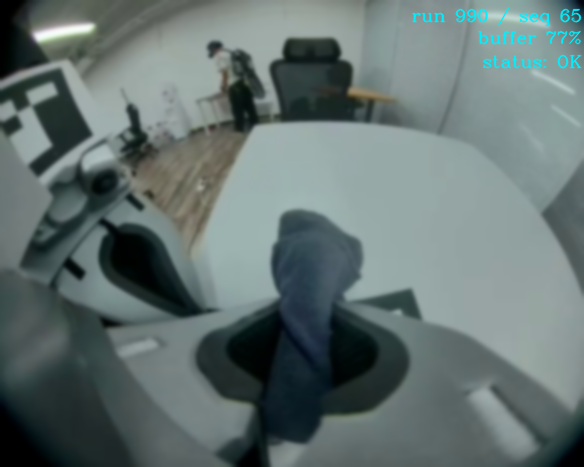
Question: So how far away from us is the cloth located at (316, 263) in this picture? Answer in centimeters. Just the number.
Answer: 9

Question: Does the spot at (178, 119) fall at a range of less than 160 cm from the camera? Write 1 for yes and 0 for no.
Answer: 0

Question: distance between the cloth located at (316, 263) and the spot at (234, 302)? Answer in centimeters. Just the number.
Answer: 9

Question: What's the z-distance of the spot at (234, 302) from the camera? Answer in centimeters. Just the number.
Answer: 14

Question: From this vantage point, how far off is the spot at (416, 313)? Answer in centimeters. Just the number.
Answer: 11

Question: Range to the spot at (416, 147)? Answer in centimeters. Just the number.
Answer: 31

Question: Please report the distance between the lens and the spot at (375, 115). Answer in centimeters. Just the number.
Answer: 184

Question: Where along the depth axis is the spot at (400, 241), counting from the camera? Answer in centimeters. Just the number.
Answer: 16

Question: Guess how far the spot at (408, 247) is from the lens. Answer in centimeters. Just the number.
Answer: 15

